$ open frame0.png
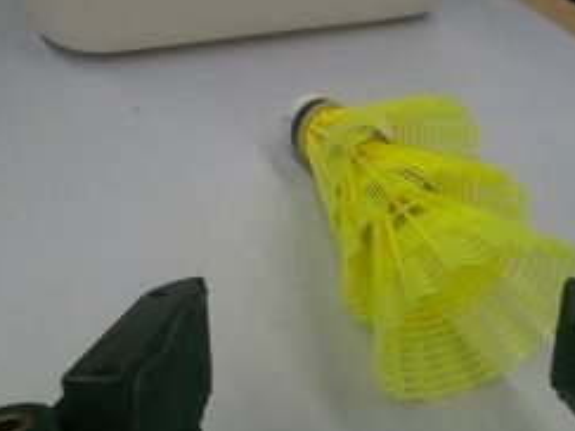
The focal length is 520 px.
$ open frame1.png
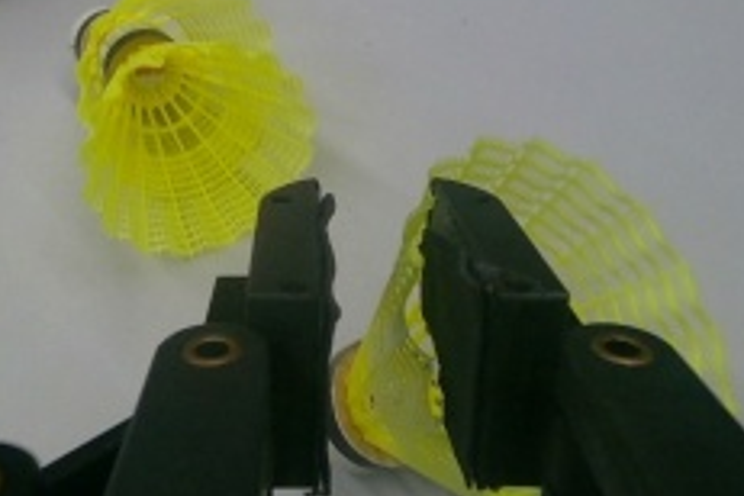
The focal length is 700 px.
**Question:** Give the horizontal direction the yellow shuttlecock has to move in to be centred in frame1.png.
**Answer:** Right

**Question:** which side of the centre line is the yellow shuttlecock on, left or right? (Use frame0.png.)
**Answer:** Right

